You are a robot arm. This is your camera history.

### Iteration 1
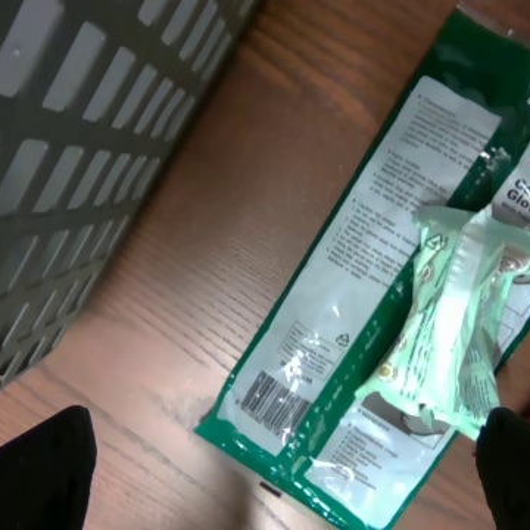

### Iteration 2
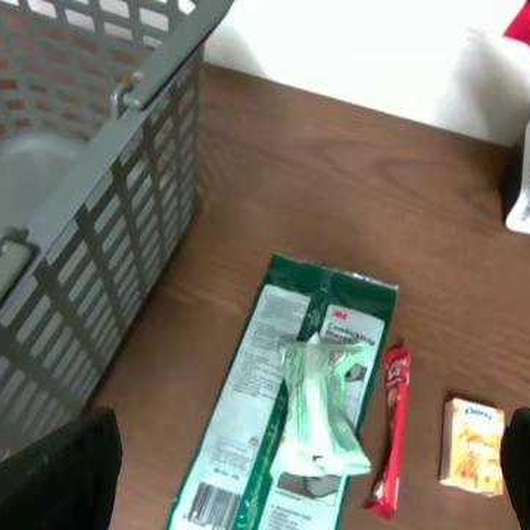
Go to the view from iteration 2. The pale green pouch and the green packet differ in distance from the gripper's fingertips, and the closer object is the pale green pouch.
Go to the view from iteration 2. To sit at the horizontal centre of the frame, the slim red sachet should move left.
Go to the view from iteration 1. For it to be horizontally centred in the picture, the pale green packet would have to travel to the left.
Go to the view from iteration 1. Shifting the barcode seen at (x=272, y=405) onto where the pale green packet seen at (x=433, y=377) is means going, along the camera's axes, 8.2 cm right, 2.9 cm up and 5.2 cm back.
